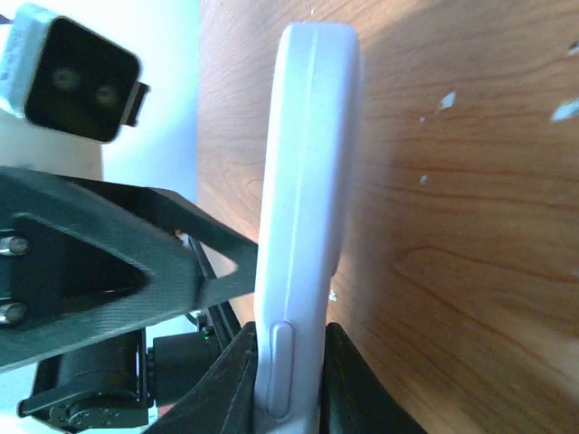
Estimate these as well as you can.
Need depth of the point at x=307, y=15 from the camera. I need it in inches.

Along the camera's viewing axis, the point at x=307, y=15 is 6.5 in out.

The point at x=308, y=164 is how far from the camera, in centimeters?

Seen from the camera, the point at x=308, y=164 lies at a depth of 6.1 cm.

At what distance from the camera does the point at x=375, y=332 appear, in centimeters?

The z-distance from the camera to the point at x=375, y=332 is 12.2 cm.

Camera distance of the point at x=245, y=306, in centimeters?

The distance between the lens and the point at x=245, y=306 is 28.3 cm.

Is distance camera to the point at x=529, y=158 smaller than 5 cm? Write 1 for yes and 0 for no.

0

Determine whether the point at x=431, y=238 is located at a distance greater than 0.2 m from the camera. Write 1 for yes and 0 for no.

0

